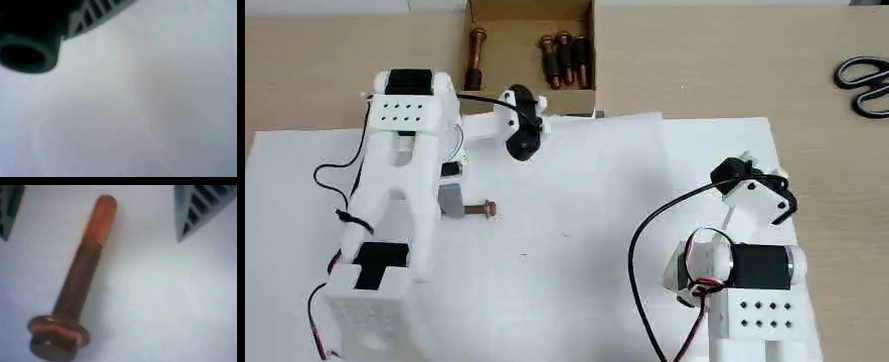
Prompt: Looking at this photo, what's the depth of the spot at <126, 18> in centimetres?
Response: 16.8 cm

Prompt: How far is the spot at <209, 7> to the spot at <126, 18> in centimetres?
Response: 7.7 cm

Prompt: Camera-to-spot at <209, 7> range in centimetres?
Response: 15.6 cm

